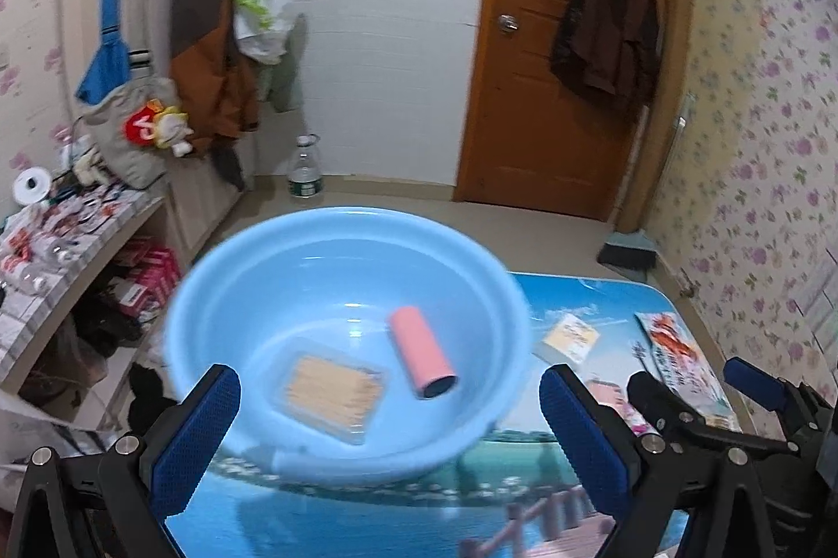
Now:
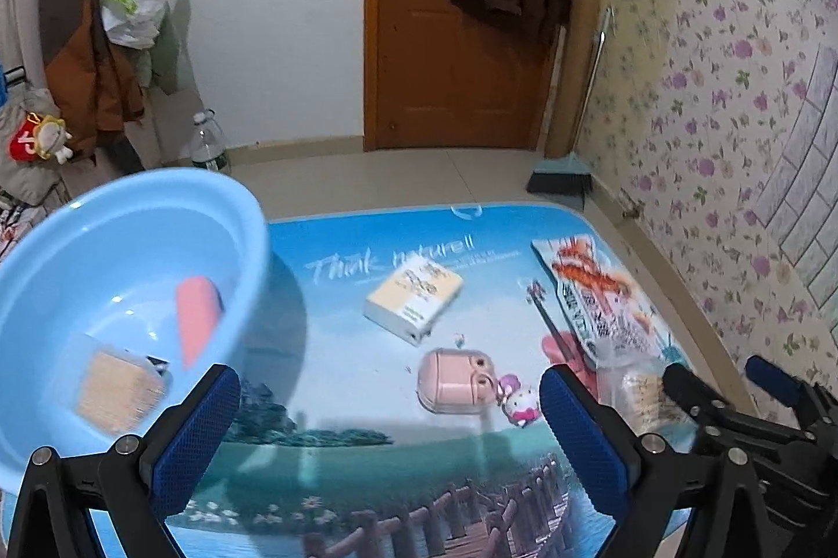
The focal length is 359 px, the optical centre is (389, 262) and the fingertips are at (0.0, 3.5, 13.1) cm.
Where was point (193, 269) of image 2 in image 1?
[402, 300]
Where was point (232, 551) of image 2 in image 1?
[451, 521]
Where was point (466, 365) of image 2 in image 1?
[610, 392]
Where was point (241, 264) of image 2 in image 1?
[491, 308]
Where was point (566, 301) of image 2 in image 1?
[658, 359]
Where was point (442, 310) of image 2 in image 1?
[589, 354]
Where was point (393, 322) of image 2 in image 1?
[559, 360]
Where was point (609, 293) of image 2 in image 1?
[685, 356]
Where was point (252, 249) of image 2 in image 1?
[514, 300]
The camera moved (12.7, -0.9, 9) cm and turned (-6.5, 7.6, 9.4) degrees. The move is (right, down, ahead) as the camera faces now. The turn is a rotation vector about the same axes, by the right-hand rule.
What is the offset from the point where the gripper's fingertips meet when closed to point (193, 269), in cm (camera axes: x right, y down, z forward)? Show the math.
Same point in image 1: (402, 300)
Lens distortion: too large to triangulate
Depth by eye ≈ 25.5 cm
Right of the camera ≈ -15.6 cm
Down from the camera ≈ 0.6 cm
Offset = (right, down, depth) − fingertips = (-15.6, 0.6, 25.5) − (0.0, 3.5, 13.1) = (-15.6, -2.9, 12.4) cm
Between the fingers? no
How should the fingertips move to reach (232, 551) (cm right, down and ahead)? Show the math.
Same point in image 1: (451, 521)
Lens distortion: too large to triangulate
Depth by eye ≈ 13.2 cm
Right of the camera ≈ -8.5 cm
Down from the camera ≈ 15.6 cm
Offset = (right, down, depth) − fingertips = (-8.5, 15.6, 13.2) − (0.0, 3.5, 13.1) = (-8.5, 12.1, 0.1) cm
Between the fingers? no
